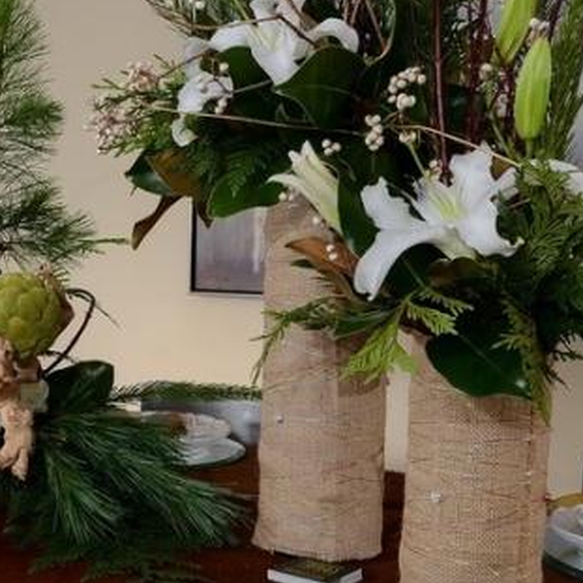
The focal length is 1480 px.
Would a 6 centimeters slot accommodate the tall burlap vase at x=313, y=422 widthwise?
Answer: no
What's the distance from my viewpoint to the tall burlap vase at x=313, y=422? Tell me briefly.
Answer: Somewhere near 130 centimeters.
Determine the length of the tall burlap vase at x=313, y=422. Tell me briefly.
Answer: It comes to about 32 centimeters.
